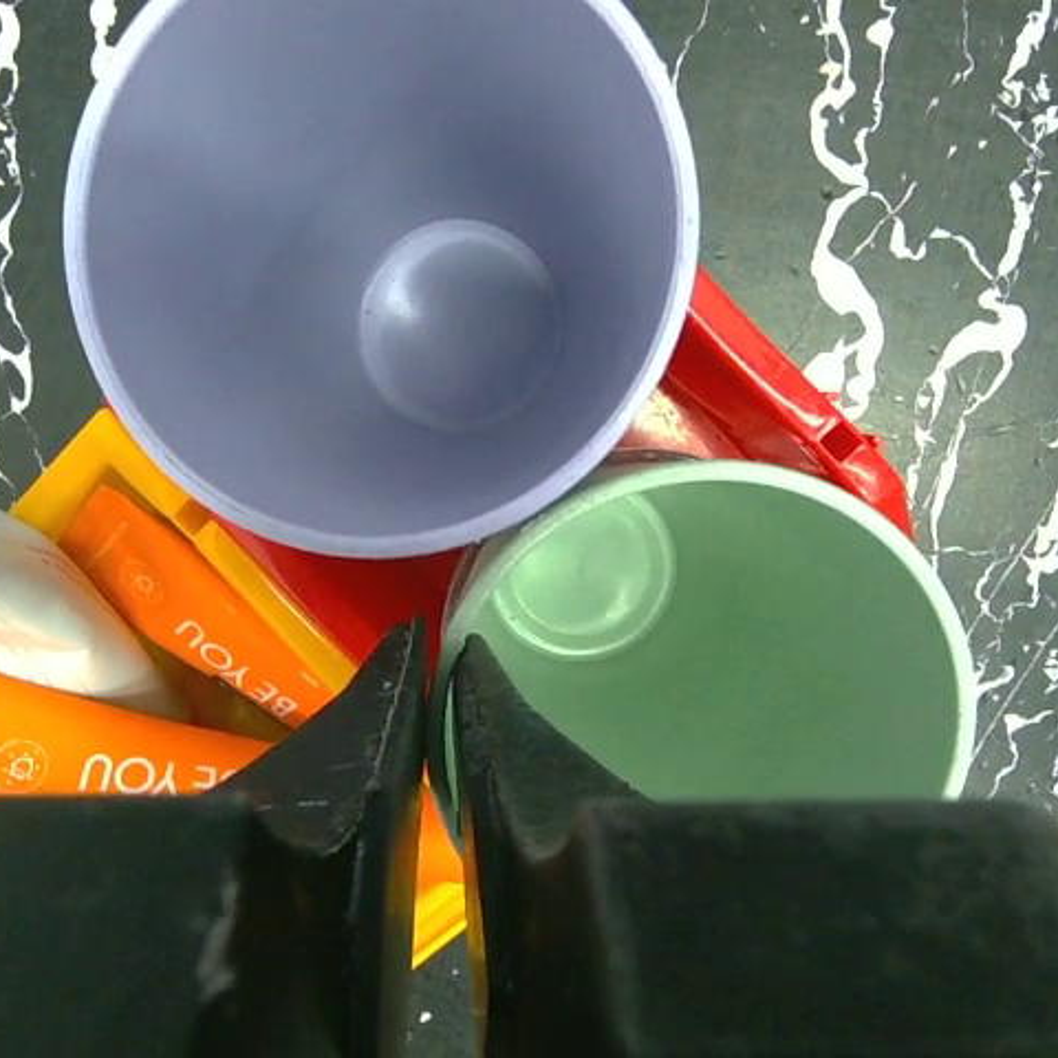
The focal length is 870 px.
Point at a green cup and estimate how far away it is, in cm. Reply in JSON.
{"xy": [730, 640], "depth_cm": 19.1}
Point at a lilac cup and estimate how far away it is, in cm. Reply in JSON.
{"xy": [378, 265], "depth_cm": 19.6}
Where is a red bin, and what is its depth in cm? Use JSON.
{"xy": [761, 397], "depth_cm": 18.8}
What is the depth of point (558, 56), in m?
0.113
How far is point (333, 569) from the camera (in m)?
0.207
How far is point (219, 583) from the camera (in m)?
0.228
